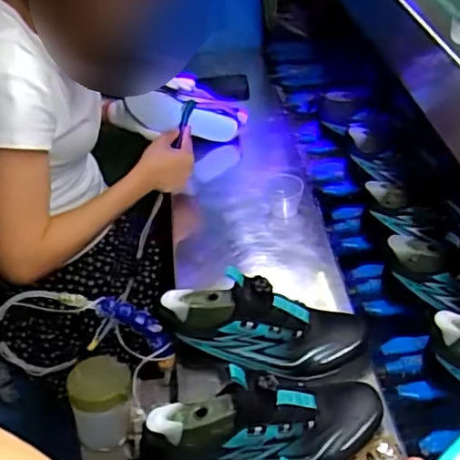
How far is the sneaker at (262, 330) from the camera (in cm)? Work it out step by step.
Edge pixels: (168, 290), (349, 363)
Actual span across the view ≈ 22.6 cm
Span in pixels = sqrt((349 - 168)^2 + (363 - 290)^2) = 195 px
Focal length ≈ 570 px
Distance from the camera = focal length * actual span / span in pixels = 570 * 22.6 / 195 = 66.1 cm
